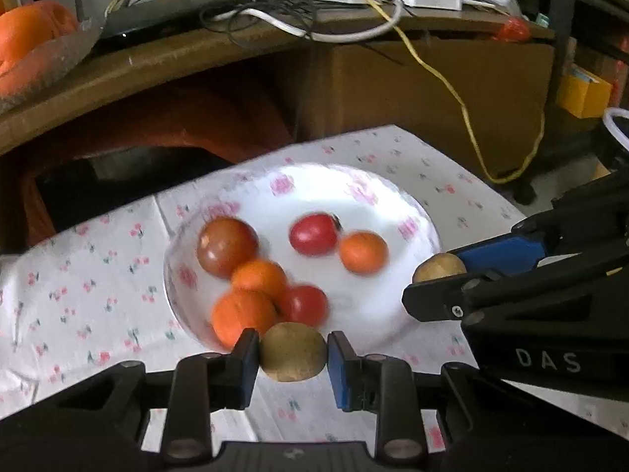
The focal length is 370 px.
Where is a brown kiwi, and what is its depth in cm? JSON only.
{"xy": [292, 352], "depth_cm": 14.2}
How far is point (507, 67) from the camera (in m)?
0.436
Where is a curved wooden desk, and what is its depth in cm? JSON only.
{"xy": [171, 55], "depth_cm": 27.1}
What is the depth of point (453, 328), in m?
0.219
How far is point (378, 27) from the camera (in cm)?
32.4
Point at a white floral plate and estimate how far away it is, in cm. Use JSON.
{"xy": [409, 216], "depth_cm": 25.6}
